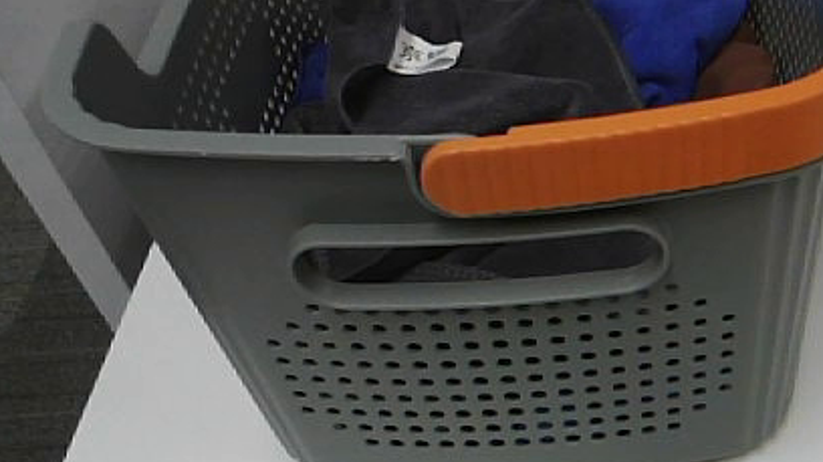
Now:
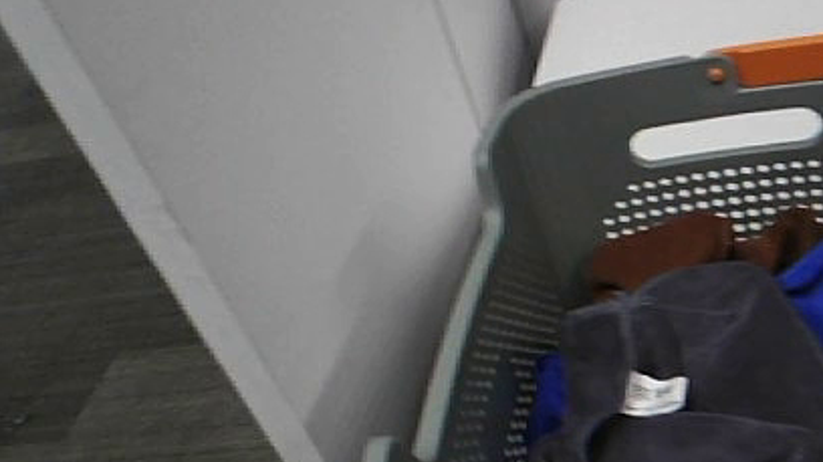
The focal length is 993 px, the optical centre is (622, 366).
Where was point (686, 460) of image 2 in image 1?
[455, 110]
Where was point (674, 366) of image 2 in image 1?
[451, 35]
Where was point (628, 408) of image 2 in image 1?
[395, 66]
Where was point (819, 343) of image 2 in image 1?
[610, 35]
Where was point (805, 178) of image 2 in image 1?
out of view
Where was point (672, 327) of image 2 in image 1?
[454, 9]
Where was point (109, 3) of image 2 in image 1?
out of view
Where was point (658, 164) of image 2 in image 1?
out of view
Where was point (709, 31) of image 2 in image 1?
out of view
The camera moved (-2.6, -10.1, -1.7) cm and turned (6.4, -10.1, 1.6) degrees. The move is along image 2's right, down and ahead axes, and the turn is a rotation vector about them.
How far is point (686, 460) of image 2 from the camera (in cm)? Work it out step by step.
In image 1: (455, 110)
Lens distortion: small
Without the rotation = (455, 110) rotated by (-6.4, 10.1, -1.6) degrees = (628, 231)
Parallax in y = 231 - 460 = -229 px
Pixels from centre = 231 - 366 = -135 px
Depth = (focal length * move down - pixels from centre * move ahead) / parallax = (993 * (-10.1) - (-135) * (-1.7)) / (-229) = (-10029.3 - 229.5) / (-229) = -10258.8 / (-229) = 44.8 cm
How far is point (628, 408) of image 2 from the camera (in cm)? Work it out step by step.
In image 1: (395, 66)
Lens distortion: small
Without the rotation = (395, 66) rotated by (-6.4, 10.1, -1.6) degrees = (571, 193)
Parallax in y = 193 - 408 = -215 px
Pixels from centre = 193 - 366 = -173 px
Depth = (focal length * move down - pixels from centre * move ahead) / parallax = (993 * (-10.1) - (-173) * (-1.7)) / (-215) = (-10029.3 - 294.1) / (-215) = -10323.4 / (-215) = 48.0 cm
